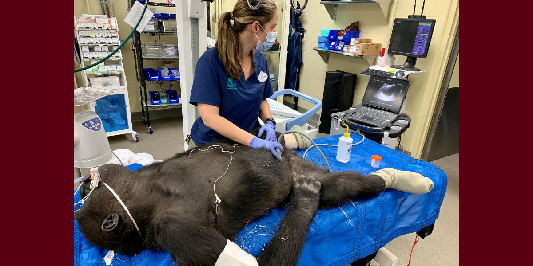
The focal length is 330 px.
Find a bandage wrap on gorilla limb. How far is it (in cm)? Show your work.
Pixel: (405, 181)
Endpoints: (371, 173), (432, 187)
Apparent span = sqrt((432 - 371)^2 + (187 - 173)^2) = 63 px
Real span ≈ 28.7 cm
Depth = focal length * real span / apparent span = 330 * 28.7 / 63 = 150.3 cm
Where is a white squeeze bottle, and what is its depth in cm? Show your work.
Pixel: (344, 146)
Endpoints: (342, 162), (347, 125)
Apparent span = sqrt((347 - 342)^2 + (162 - 125)^2) = 37 px
Real span ≈ 19.4 cm
Depth = focal length * real span / apparent span = 330 * 19.4 / 37 = 173.0 cm
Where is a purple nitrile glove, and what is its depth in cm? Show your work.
Pixel: (266, 146)
Endpoints: (250, 140), (282, 151)
Apparent span = sqrt((282 - 250)^2 + (151 - 140)^2) = 34 px
Real span ≈ 16.1 cm
Depth = focal length * real span / apparent span = 330 * 16.1 / 34 = 156.3 cm
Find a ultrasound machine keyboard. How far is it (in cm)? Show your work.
Pixel: (373, 115)
Endpoints: (351, 113), (395, 116)
Apparent span = sqrt((395 - 351)^2 + (116 - 113)^2) = 44 px
Real span ≈ 31.4 cm
Depth = focal length * real span / apparent span = 330 * 31.4 / 44 = 235.5 cm
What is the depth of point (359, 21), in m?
3.315
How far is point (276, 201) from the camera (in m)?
1.421
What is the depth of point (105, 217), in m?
1.152
